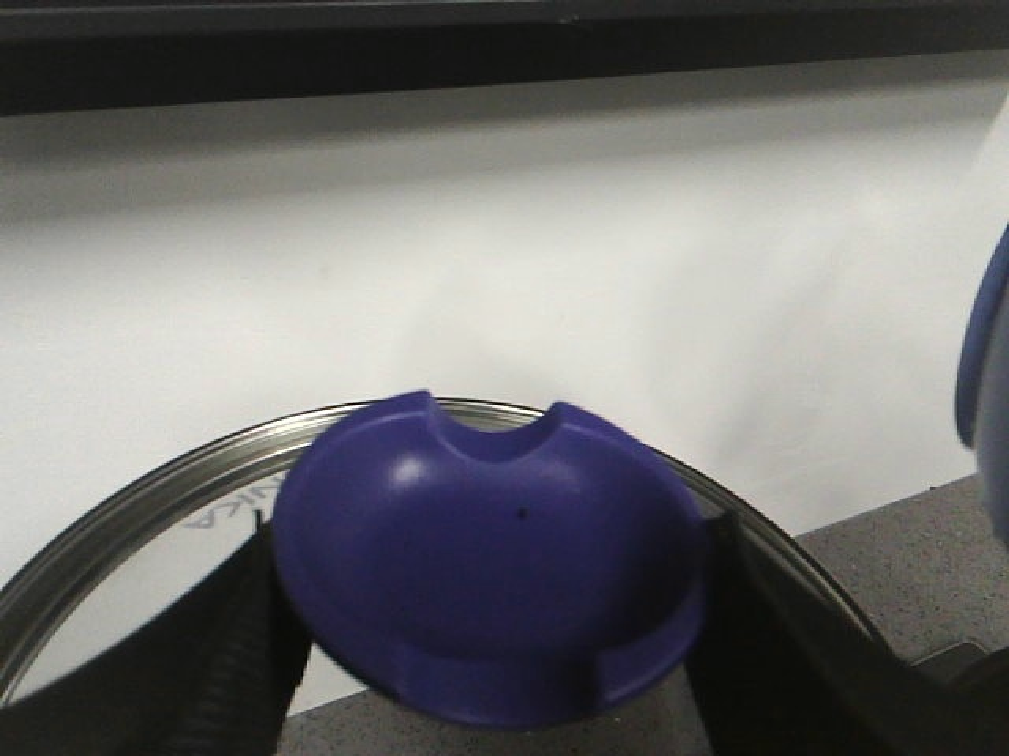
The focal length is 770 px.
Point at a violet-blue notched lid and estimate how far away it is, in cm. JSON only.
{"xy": [506, 578], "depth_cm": 11.1}
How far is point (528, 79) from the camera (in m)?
0.225
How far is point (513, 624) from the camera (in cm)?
10.6
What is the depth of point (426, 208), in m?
0.295
